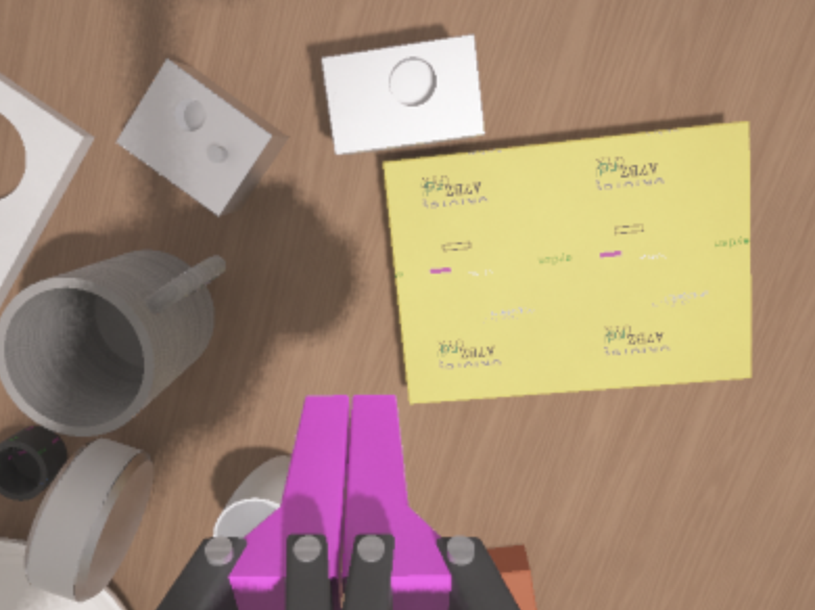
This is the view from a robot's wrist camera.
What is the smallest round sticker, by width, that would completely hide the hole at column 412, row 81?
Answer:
Approx. 2.1 centimeters.
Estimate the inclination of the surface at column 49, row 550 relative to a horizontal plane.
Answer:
Approx. 6°.
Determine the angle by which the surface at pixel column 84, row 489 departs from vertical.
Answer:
Approx. 38°.
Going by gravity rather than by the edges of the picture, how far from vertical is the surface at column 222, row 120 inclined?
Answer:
Approx. 89°.
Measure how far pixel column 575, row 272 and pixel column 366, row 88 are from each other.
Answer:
Approx. 14.4 centimeters.
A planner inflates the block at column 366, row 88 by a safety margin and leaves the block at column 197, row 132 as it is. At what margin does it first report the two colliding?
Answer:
Approx. 3.4 centimeters.
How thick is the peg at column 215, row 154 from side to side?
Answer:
Approx. 0.8 centimeters.
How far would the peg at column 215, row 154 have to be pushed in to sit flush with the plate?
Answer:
Approx. 0.9 centimeters.
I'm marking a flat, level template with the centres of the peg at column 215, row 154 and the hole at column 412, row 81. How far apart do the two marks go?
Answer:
Approx. 10.2 centimeters.
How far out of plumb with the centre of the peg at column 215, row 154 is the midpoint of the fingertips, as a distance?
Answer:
Approx. 10.6 centimeters.
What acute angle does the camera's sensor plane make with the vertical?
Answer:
Approx. 77°.
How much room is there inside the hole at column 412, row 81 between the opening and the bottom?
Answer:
Approx. 1.3 centimeters.
